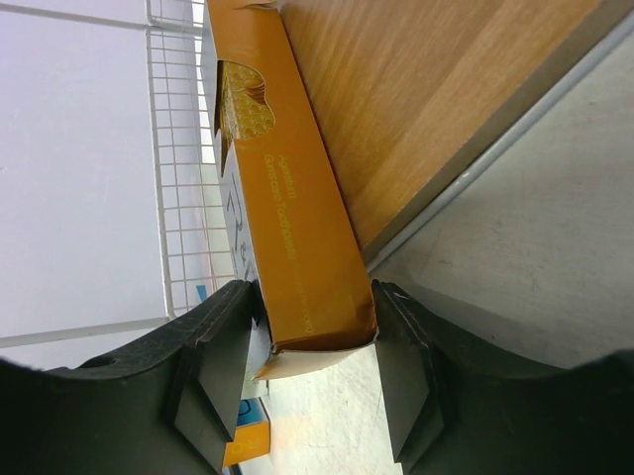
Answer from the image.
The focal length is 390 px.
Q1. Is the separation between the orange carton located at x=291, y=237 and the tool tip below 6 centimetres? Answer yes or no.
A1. yes

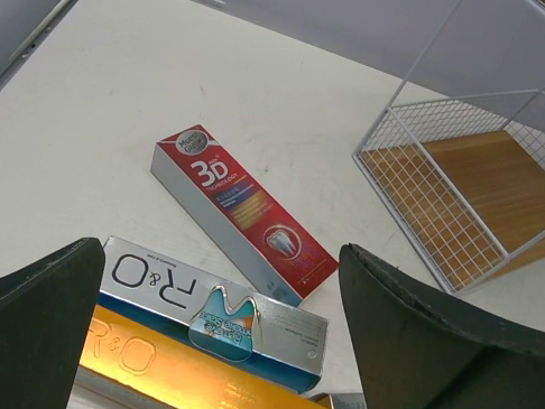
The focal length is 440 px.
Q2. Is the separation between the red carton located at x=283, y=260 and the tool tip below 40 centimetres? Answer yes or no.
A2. yes

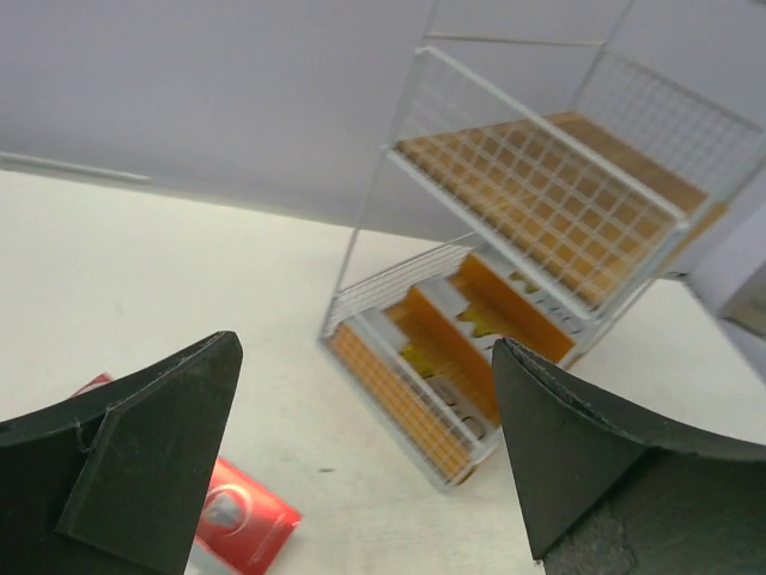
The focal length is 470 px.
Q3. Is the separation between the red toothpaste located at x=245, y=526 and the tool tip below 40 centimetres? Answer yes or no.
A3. yes

